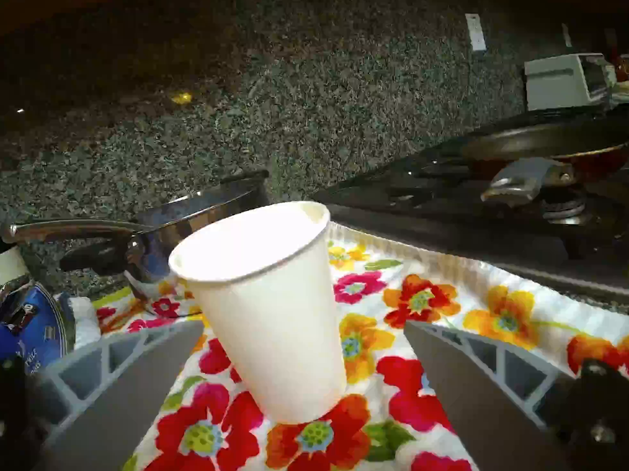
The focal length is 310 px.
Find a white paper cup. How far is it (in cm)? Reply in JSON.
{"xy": [255, 269], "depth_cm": 11.9}
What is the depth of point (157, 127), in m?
0.507
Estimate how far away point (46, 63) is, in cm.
40.7
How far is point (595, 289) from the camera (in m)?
0.183
